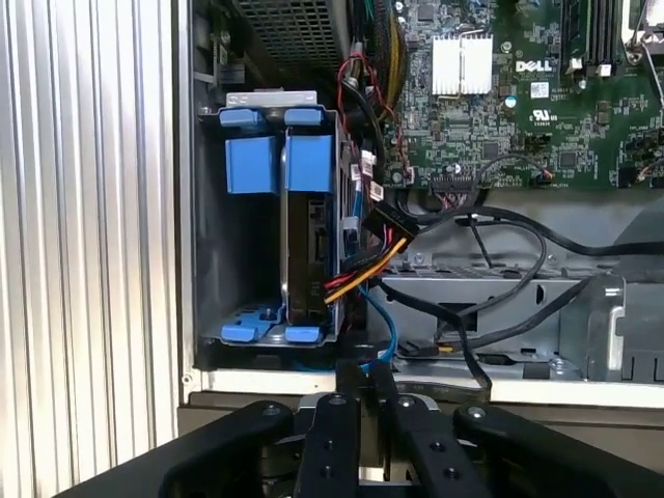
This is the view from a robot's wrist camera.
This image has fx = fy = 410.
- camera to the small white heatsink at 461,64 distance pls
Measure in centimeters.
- The depth is 31.1 centimeters.
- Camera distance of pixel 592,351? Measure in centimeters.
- I'd estimate 19.9 centimeters.
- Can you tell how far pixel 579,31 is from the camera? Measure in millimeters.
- That's 287 millimeters.
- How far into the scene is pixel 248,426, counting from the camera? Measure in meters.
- Approximately 0.101 meters.
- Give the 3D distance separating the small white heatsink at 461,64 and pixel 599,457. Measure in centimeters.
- Just about 29.7 centimeters.
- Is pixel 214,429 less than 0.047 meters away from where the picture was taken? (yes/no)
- No
